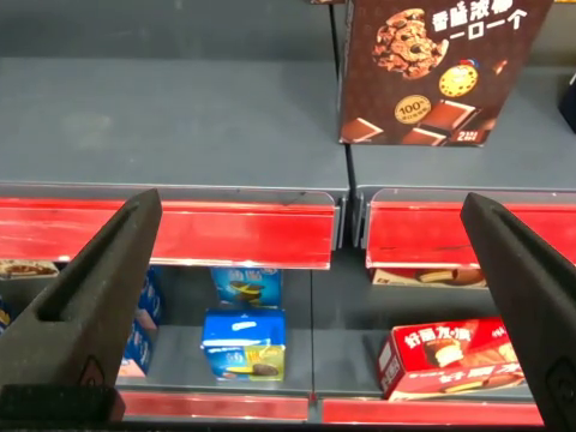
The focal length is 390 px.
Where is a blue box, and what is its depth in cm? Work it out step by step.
Pixel: (244, 334)
Edges: (202, 344), (285, 344)
Span in pixels = 285 - 202 = 83 px
Real span ≈ 9.4 cm
Depth = focal length × real span / span in pixels = 390 × 9.4 / 83 = 44.2 cm
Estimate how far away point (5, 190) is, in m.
0.236
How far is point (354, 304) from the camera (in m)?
0.560
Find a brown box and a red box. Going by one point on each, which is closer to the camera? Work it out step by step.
Brown box: at (436, 55), depth ≈ 20.7 cm
Red box: at (444, 359), depth ≈ 44.8 cm
Comparison: 20.7 < 44.8
Closer: brown box
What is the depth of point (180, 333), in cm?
53.1
